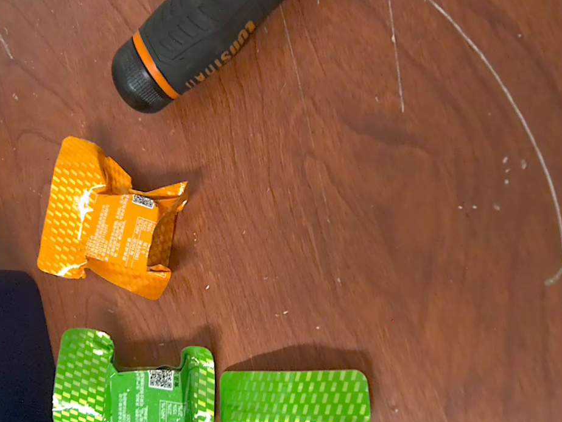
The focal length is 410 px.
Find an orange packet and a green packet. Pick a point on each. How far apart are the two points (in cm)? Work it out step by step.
Orange packet: pixel (109, 225), depth ≈ 20.3 cm
Green packet: pixel (134, 418), depth ≈ 19.0 cm
Offset in the image plane ≈ 8.6 cm
Depth offset = 20.3 - 19.0 = 1.3 cm
Total distance = √(offset in the image plane² + depth offset²) = √(8.6² + 1.3²) = 8.7 cm
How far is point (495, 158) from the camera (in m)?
0.151
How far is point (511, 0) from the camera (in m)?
0.153
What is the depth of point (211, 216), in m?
0.199
